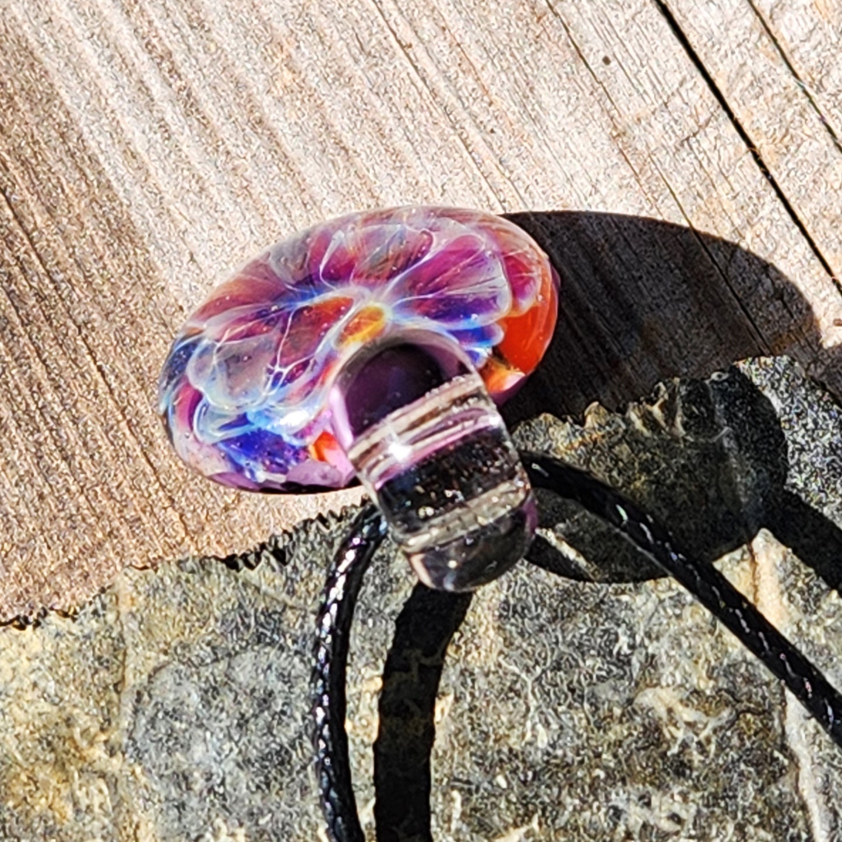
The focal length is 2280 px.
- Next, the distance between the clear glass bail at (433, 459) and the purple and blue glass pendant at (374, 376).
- 0.7 cm
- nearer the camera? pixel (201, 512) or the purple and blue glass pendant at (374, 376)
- the purple and blue glass pendant at (374, 376)
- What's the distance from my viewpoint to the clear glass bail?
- 13.2 cm
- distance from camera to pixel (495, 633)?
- 14.7 cm
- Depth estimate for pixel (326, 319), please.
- 14.1 cm
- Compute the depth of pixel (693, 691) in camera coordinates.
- 14.6 cm
